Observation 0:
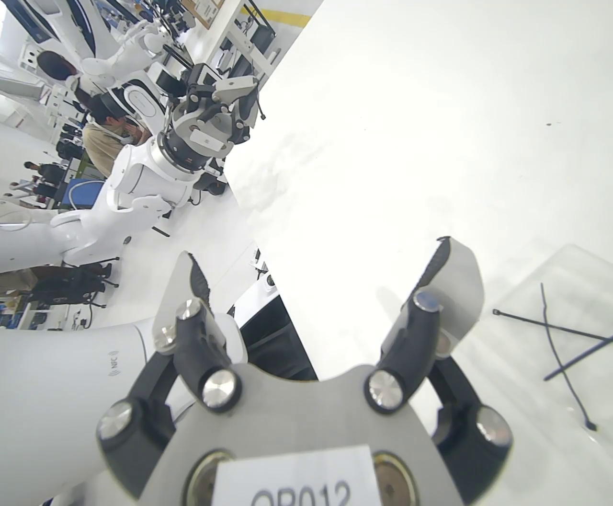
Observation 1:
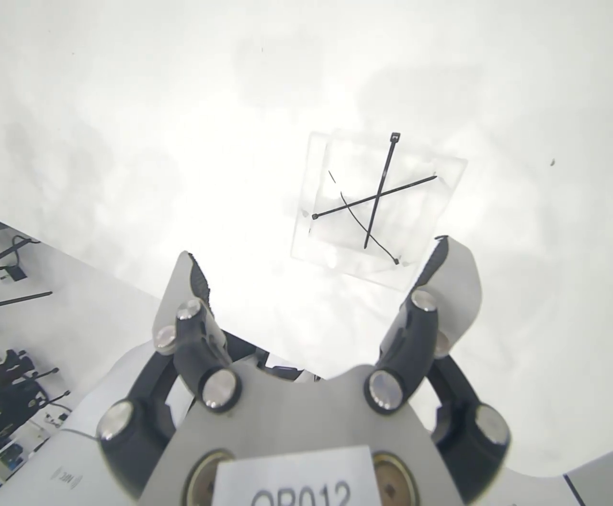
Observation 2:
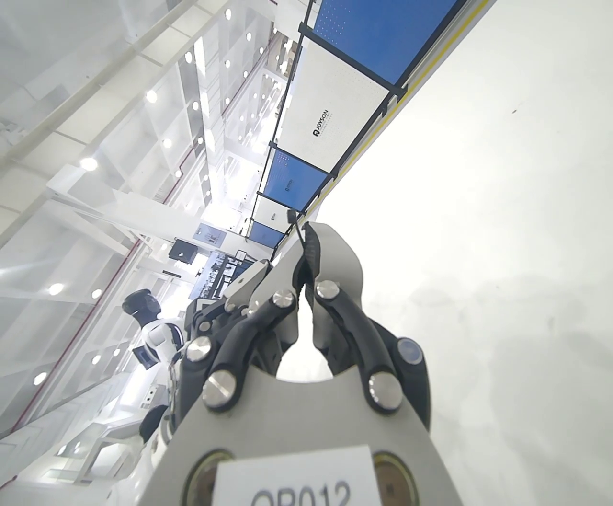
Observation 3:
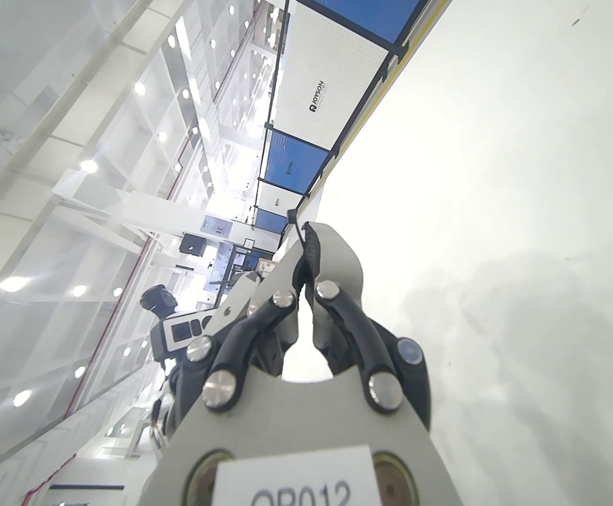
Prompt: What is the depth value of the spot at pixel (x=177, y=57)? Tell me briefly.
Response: 511.7 cm from the camera.

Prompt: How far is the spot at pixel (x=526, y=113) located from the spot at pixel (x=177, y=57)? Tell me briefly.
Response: That's roughly 738.2 cm.

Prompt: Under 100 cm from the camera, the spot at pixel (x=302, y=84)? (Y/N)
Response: N

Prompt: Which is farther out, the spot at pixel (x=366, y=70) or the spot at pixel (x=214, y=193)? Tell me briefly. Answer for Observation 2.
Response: The more distant is the spot at pixel (x=214, y=193).

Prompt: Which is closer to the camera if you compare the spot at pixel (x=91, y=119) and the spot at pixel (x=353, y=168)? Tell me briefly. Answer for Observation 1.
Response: The spot at pixel (x=353, y=168) is closer.

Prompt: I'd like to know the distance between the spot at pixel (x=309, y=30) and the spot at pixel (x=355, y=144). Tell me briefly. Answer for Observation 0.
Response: Close to 36.7 cm.

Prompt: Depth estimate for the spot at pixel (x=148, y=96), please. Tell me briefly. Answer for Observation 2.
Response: Maybe 452.2 cm.

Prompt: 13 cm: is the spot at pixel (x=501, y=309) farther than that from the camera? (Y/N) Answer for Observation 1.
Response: Y

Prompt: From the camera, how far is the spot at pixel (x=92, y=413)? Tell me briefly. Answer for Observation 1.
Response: I'd say 35.0 cm.

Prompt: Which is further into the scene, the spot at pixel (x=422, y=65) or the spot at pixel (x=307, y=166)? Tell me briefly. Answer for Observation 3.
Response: The spot at pixel (x=307, y=166) is the farther one.

